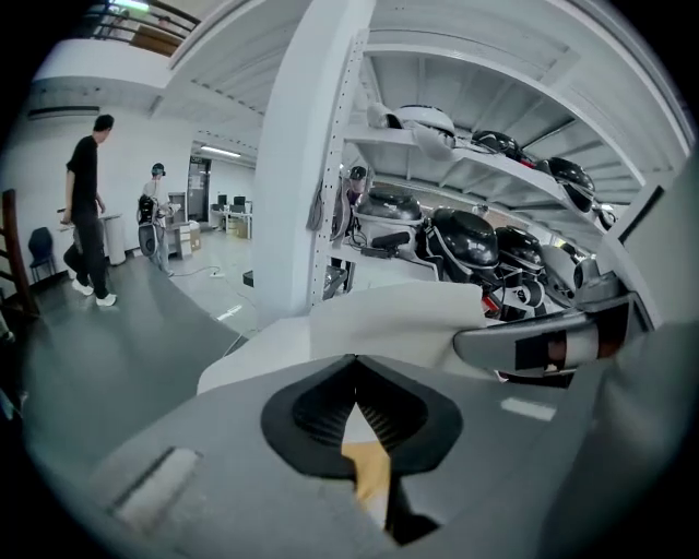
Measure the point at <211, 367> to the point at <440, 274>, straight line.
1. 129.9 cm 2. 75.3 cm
2
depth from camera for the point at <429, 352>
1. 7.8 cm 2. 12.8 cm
2
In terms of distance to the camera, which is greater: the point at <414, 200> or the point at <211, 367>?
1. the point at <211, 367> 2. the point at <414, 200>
2
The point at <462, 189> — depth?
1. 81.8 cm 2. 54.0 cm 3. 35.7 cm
1
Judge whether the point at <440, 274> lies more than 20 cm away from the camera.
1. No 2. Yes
2
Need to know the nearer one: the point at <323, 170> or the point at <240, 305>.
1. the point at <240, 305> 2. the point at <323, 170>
2
